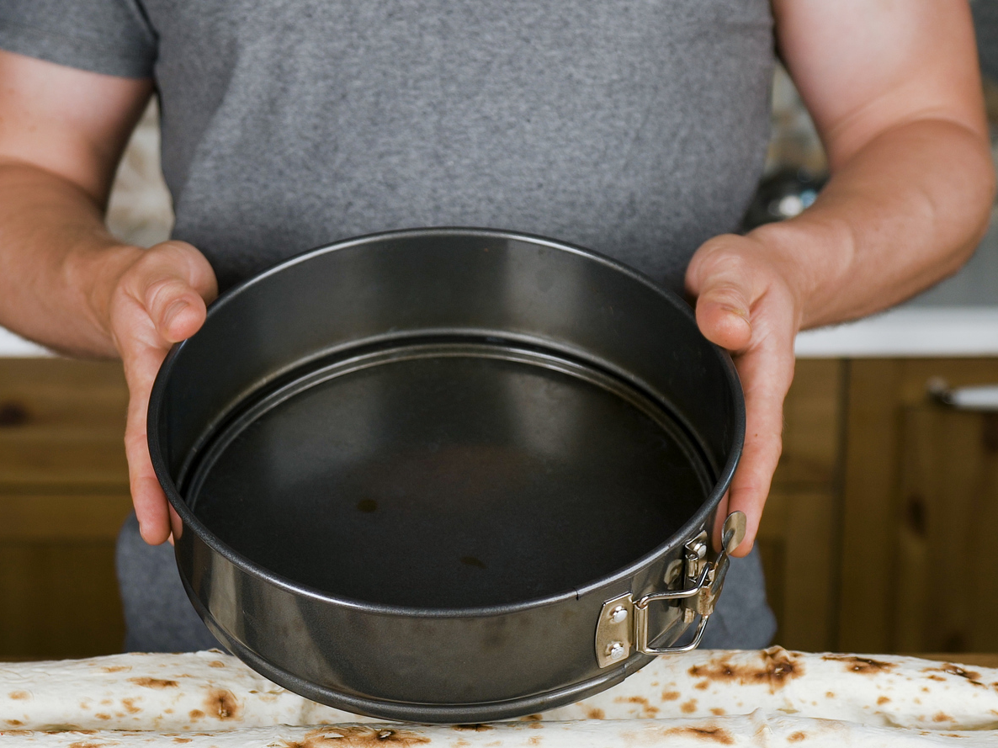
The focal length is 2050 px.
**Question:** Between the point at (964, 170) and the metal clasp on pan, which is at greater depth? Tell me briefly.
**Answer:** The point at (964, 170) is deeper.

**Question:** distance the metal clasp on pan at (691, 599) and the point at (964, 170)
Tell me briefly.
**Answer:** ~374 millimeters

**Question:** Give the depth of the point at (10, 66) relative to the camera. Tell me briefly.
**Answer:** Approximately 1075 millimeters.

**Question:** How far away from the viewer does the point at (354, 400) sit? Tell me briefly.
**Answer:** It's 900 millimeters away.

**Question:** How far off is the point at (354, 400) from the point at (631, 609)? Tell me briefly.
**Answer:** Around 197 millimeters, point to point.

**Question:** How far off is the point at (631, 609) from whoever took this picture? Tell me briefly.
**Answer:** It's roughly 757 millimeters from the lens.

